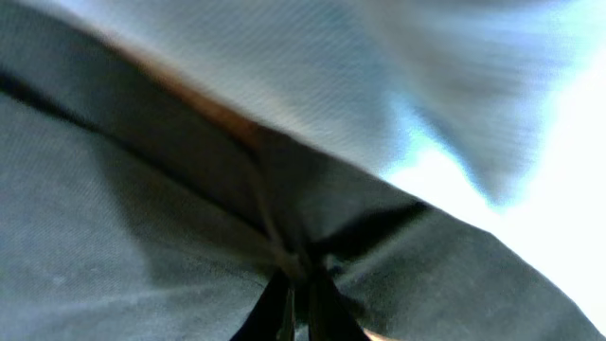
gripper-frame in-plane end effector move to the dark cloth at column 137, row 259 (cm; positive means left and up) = [5.3, 0.3]
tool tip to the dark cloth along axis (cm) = 0.6
